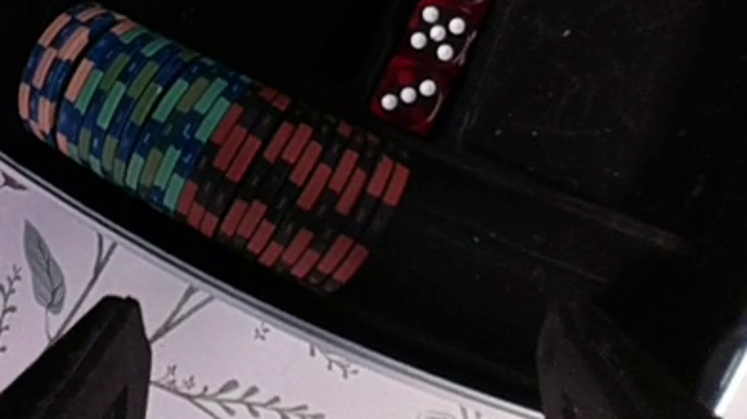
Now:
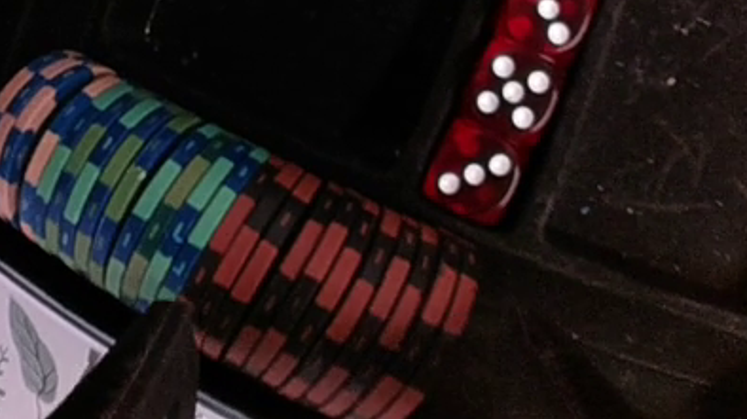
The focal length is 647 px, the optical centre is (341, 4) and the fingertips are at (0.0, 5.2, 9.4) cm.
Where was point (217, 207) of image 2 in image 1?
[216, 112]
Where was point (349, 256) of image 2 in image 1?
[314, 147]
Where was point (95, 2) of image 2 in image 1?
out of view
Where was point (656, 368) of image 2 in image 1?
[561, 265]
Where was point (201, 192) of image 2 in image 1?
[204, 101]
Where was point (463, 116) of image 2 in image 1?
[400, 52]
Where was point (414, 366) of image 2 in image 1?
[361, 227]
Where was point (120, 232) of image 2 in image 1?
[141, 132]
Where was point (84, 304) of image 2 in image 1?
[102, 203]
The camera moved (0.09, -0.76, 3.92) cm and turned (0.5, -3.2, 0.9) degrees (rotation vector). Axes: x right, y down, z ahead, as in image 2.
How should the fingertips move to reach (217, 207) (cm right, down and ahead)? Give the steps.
Match in image 1: (216, 112)
Lens distortion: small
Without the rotation = (216, 112) rotated by (-0.5, 3.2, -0.9) degrees = (255, 118)
Parallax in y = 118 - 207 = -89 px
Pixels from centre = 118 - 4 = 114 px
Depth = (focal length * move down - pixels from centre * move ahead) / parallax = (647 * (-0.76) - 114 * 3.92) / (-89) = (-491.72 - 446.88) / (-89) = -938.6 / (-89) = 10.5 cm
Right of the camera ~ -2.1 cm
Down from the camera ~ 3.5 cm
From the fingertips = (right, down, depth) - fingertips = (-2.1, 3.5, 10.5) - (0.0, 5.2, 9.4) = (-2.1, -1.7, 1.1) cm
Between the fingers? no
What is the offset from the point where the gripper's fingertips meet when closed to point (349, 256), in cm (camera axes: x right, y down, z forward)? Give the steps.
Match in image 1: (314, 147)
Lens distortion: too large to triangulate
Depth by eye ~ 9.6 cm
Right of the camera ~ 0.1 cm
Down from the camera ~ 3.9 cm
From the fingertips = (right, down, depth) - fingertips = (0.1, 3.9, 9.6) - (0.0, 5.2, 9.4) = (0.1, -1.3, 0.2) cm
Between the fingers? maybe
